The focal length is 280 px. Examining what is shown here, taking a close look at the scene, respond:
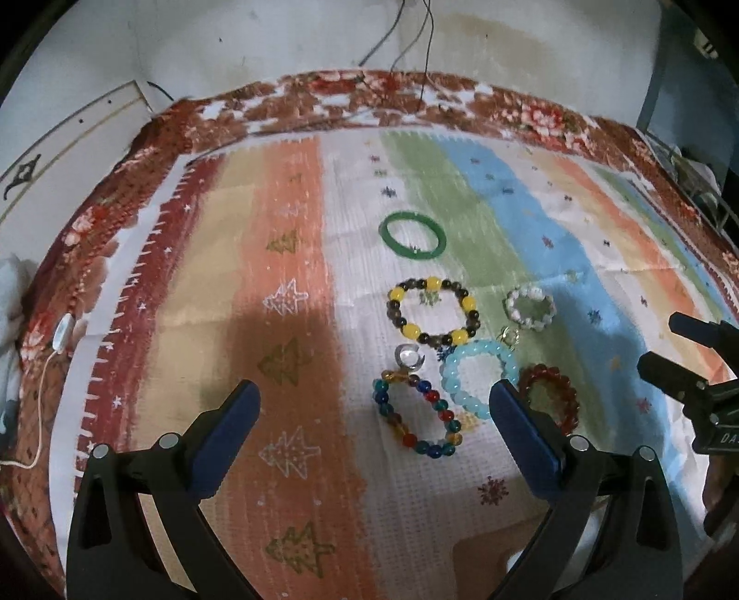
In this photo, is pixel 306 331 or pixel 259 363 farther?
pixel 306 331

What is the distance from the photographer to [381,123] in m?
0.53

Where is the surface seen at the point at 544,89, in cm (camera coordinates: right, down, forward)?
(64.9, -82.0, 69.5)

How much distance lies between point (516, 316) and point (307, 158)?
391mm

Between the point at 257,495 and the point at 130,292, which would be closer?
the point at 257,495

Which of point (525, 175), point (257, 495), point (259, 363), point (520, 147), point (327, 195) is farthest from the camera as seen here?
point (520, 147)

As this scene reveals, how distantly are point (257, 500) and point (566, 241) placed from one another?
17.55 inches

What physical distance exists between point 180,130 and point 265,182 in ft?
1.57

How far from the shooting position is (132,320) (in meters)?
0.22

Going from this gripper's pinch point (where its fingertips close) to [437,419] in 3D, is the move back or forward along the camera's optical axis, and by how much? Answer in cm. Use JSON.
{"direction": "forward", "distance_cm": 5.7}

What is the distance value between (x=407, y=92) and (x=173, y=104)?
0.77 m

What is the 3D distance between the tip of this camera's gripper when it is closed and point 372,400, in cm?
7.2

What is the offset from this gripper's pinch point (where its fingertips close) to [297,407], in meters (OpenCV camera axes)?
(-0.054, 0.038, 0.056)

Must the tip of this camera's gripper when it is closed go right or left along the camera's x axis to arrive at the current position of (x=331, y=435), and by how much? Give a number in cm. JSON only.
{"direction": "left", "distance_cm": 2.8}

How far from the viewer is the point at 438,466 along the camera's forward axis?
166 millimetres

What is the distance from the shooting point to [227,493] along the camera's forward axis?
0.461 feet

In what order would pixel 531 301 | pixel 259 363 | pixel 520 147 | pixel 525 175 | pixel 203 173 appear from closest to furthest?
pixel 259 363 → pixel 531 301 → pixel 203 173 → pixel 525 175 → pixel 520 147

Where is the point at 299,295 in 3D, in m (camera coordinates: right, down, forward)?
(-0.067, -0.009, 0.249)

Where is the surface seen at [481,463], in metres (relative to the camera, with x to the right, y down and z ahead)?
(0.075, 0.111, 0.167)

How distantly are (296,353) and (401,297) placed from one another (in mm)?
104

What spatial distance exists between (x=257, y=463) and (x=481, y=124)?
0.83m

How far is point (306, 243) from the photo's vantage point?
29.0cm

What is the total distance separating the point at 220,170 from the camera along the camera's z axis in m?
0.40

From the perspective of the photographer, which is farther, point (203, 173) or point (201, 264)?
point (203, 173)

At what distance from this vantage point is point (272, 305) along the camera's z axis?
0.791 feet

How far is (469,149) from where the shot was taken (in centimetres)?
48.1

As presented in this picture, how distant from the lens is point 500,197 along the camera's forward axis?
0.38 metres
